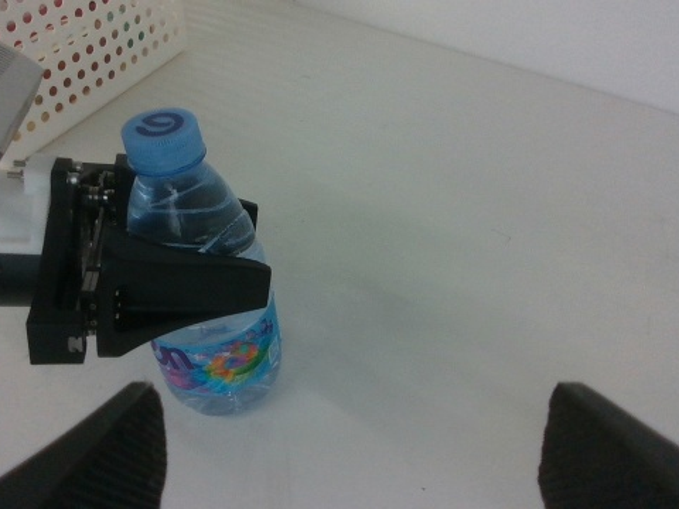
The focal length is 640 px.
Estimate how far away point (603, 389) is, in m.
0.35
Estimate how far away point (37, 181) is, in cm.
25.8
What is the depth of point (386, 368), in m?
0.38
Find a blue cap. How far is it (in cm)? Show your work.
Position in the image: (161, 135)
Opposite edges: (126, 153), (199, 129)
Apparent span = √((199 − 126)² + (153 − 129)²) = 77 px
Physical span ≈ 3.0 cm
Depth = focal length × physical span ÷ apparent span = 640 × 3.0 ÷ 77 = 24.9 cm
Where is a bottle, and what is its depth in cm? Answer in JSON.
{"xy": [218, 355], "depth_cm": 31.5}
